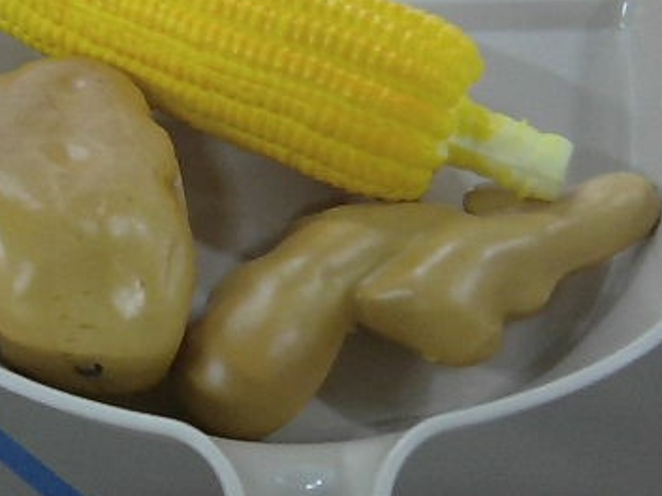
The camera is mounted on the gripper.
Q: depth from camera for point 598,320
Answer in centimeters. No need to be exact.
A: 22 centimeters
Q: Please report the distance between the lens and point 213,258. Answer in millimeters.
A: 221 millimeters
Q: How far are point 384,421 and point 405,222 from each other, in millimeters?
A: 48 millimeters
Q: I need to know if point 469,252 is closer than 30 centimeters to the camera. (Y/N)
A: Y
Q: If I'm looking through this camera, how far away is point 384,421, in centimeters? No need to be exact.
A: 21 centimeters
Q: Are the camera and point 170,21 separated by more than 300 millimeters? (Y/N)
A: N
